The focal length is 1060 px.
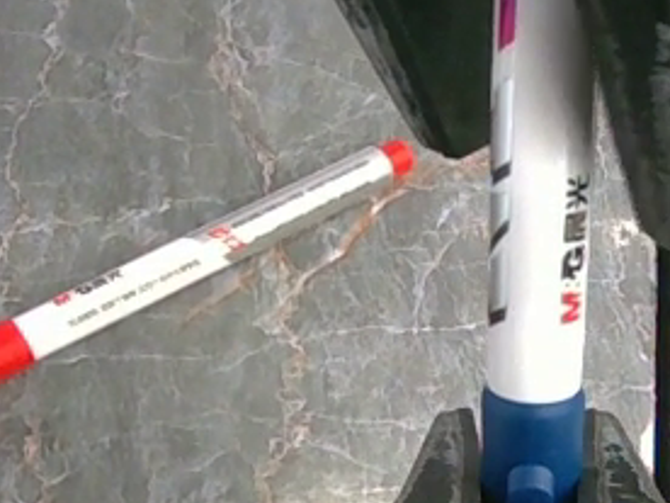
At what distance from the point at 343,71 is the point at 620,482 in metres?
0.196

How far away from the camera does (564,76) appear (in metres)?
0.094

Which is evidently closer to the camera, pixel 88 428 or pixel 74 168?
pixel 88 428

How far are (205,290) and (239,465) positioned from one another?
1.65 inches

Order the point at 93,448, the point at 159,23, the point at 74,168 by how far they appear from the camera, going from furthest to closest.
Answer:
the point at 159,23 → the point at 74,168 → the point at 93,448

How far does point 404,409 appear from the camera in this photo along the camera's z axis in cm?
24.8

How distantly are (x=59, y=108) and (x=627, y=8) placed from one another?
0.211 m

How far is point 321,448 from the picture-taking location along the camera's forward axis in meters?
0.241

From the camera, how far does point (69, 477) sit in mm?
230

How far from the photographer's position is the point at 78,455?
0.760 feet

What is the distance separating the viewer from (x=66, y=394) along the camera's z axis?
237 millimetres

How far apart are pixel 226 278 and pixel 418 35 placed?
160mm

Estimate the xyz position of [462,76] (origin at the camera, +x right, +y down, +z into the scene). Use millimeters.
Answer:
(13, -18, 108)

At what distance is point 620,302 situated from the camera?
10.67 inches

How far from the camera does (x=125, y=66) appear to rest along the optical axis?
0.274 m

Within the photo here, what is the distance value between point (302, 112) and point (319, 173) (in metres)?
0.024

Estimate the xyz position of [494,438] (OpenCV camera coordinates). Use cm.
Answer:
(1.7, 2.0, 10.8)

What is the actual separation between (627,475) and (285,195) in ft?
0.523

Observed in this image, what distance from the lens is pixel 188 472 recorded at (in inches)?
9.20

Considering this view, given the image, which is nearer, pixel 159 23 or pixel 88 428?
pixel 88 428

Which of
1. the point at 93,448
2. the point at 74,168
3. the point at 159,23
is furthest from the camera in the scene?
the point at 159,23

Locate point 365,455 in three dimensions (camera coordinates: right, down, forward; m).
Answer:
(0.008, 0.047, 0.242)
